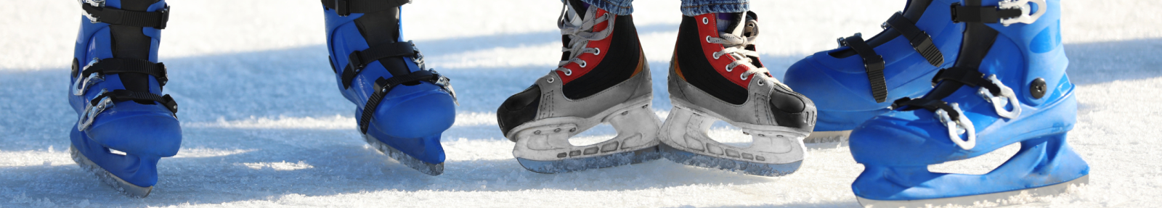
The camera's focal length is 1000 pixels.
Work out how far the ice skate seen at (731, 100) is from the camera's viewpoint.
Approximately 1.30 metres.
